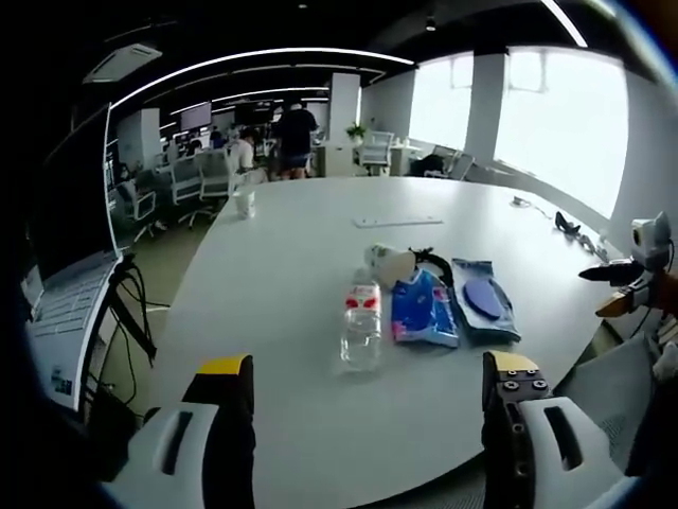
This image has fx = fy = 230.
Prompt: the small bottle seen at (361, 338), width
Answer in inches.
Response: It measures about 1.7 inches.

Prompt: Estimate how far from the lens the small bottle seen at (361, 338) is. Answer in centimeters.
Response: Looks like 25.9 centimeters.

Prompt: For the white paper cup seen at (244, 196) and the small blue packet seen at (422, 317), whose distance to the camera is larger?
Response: The white paper cup lies farther out.

